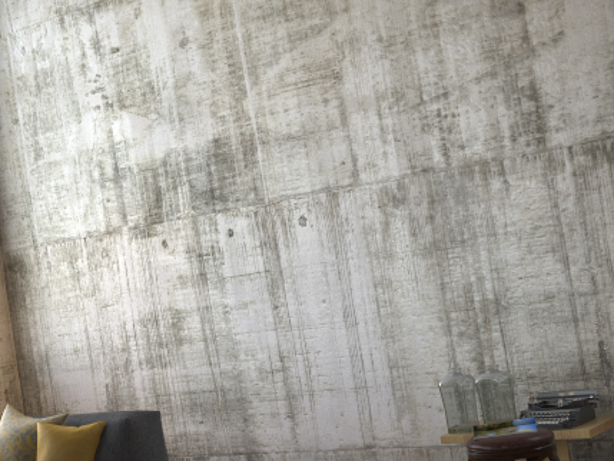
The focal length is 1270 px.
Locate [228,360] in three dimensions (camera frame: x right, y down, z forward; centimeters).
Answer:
(-54, 89, 871)

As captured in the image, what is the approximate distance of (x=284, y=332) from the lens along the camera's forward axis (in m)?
8.43

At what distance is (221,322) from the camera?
8723 mm

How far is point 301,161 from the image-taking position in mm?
8261

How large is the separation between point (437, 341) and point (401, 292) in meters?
0.38

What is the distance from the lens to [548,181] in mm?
7320

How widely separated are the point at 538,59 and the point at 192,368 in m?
3.29

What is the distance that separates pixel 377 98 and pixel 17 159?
325cm

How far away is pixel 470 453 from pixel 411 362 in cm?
185

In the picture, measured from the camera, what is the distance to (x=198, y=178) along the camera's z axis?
8757mm

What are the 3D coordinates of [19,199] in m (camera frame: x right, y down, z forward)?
(-2.24, -0.24, 9.77)

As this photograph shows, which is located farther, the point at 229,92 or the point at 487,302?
the point at 229,92

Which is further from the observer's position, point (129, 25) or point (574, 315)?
point (129, 25)

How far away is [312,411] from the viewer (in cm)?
834

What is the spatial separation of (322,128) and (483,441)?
2794mm

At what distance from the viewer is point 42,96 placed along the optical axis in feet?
31.4

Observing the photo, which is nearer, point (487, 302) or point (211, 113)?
point (487, 302)

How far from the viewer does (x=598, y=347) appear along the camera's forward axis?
7218 mm

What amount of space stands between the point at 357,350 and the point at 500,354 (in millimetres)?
990

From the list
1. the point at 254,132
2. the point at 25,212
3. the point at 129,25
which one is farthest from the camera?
the point at 25,212

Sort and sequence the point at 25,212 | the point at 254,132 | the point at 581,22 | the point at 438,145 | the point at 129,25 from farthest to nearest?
the point at 25,212
the point at 129,25
the point at 254,132
the point at 438,145
the point at 581,22

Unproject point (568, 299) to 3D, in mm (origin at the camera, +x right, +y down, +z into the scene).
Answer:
(1483, 395, 7297)

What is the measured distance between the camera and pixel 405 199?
7.85 metres
